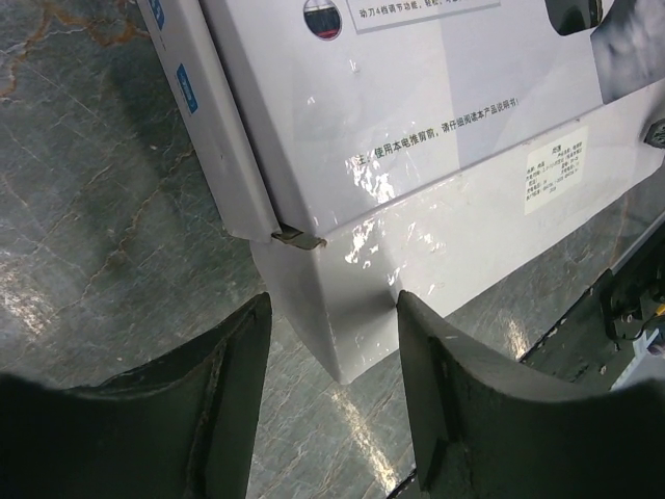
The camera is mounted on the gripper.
- the point at 57,242 range from camera: 6.2 inches
- the point at 231,164 range from camera: 5.5 inches
- the point at 65,320 range from camera: 6.4 inches
